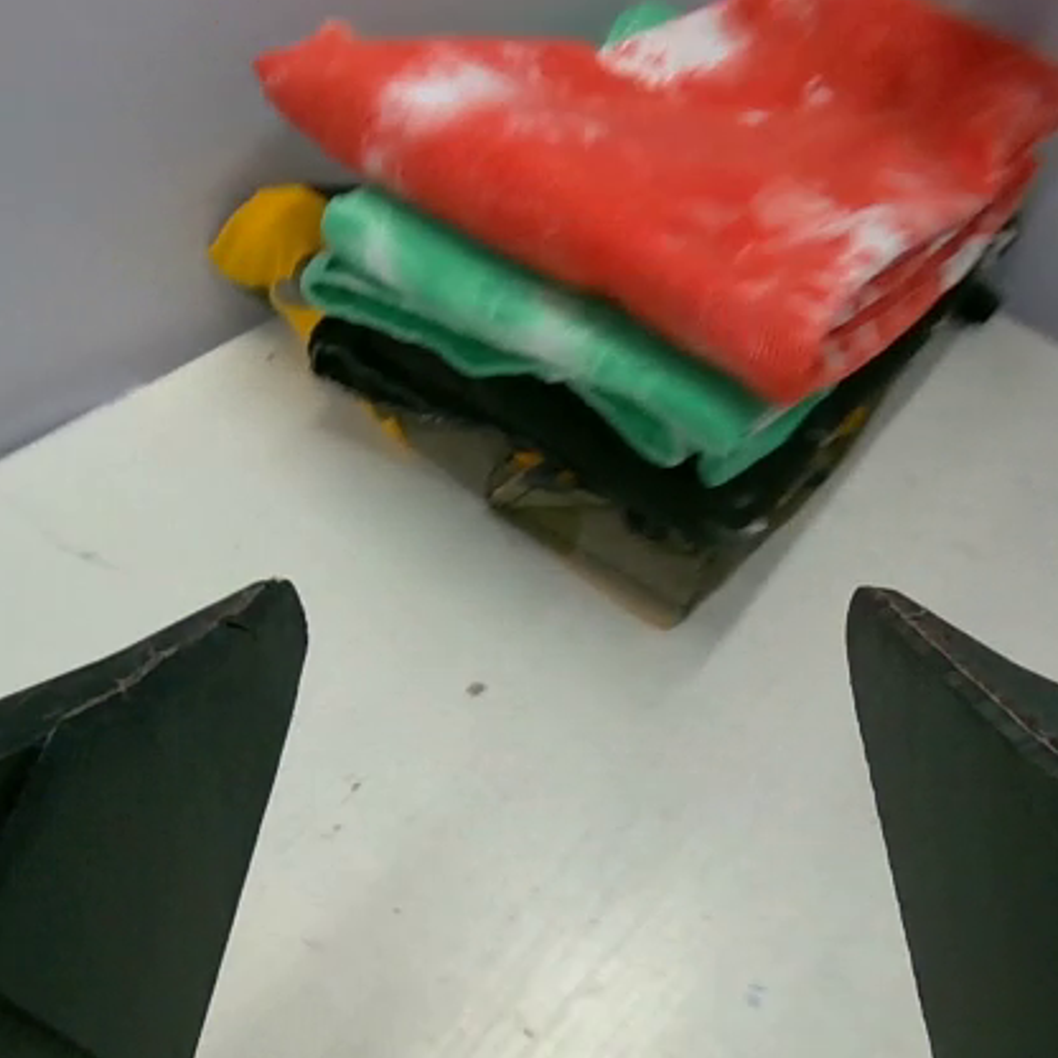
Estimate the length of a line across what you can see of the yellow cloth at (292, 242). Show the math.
Physical size ≈ 5.4 cm
Endpoints: (255, 291), (327, 199)
Apparent size = √((327 − 255)² + (291 − 199)²) = 117 px
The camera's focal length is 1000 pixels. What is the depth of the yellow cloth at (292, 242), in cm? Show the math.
Distance = focal length × physical size / apparent size = 1000 × 5.4 / 117 = 46.2 cm
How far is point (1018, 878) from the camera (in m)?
0.087
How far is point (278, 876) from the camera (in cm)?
30.9
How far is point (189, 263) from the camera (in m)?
0.444
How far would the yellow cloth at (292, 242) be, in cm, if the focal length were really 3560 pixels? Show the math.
Distance = focal length × physical size / apparent size = 3560 × 5.4 / 117 = 164.3 cm
